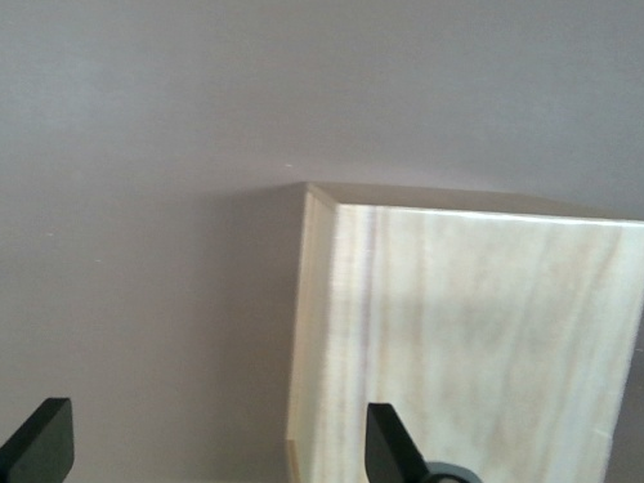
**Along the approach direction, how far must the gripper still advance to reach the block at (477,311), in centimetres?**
~24.1 centimetres

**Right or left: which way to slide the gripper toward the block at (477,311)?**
right

